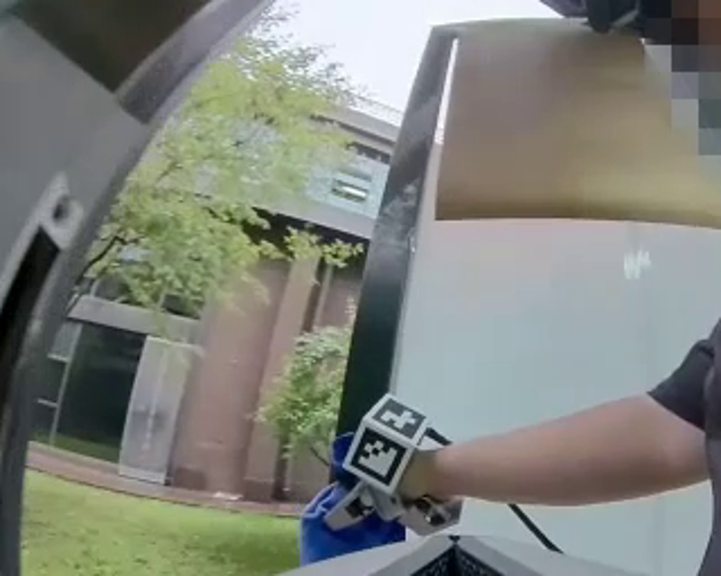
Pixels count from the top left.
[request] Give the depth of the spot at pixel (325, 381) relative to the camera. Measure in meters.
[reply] Maybe 3.352 m.
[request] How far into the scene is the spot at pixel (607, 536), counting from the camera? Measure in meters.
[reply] Around 0.402 m.
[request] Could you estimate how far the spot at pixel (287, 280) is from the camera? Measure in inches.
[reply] The camera is 281.2 in from the spot at pixel (287, 280).
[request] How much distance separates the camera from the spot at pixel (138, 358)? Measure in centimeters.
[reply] 620.3 cm from the camera.
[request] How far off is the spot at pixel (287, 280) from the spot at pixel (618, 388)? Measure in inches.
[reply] That's roughly 272.3 in.
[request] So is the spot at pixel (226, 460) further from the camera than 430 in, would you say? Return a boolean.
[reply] false
